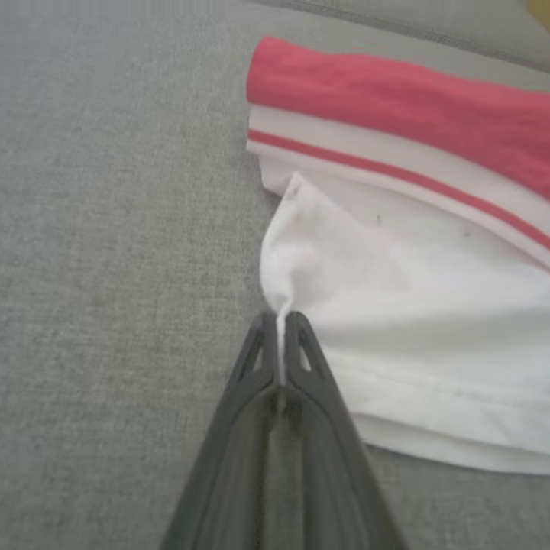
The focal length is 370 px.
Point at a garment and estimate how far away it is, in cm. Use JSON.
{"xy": [490, 300], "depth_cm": 12.0}
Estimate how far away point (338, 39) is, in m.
0.25
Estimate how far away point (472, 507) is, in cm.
10.2
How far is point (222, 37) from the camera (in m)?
0.21
